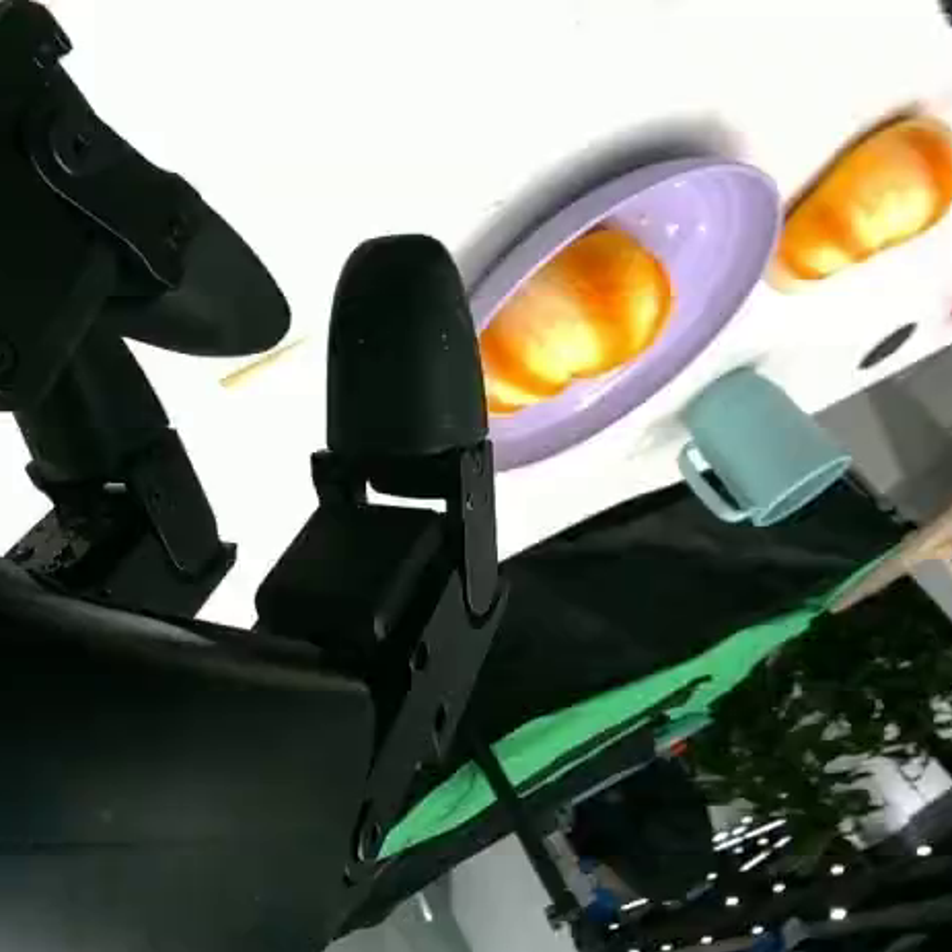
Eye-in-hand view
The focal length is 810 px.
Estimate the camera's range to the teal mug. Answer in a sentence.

Seen from the camera, the teal mug lies at a depth of 21.6 in.

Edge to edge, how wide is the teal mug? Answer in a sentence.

Width-wise, the teal mug comes in at 4.4 in.

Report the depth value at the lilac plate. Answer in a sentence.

The lilac plate appears at a camera distance of 15.7 in.

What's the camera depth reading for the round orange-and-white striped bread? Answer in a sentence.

The round orange-and-white striped bread has a depth from the camera of 13.0 in.

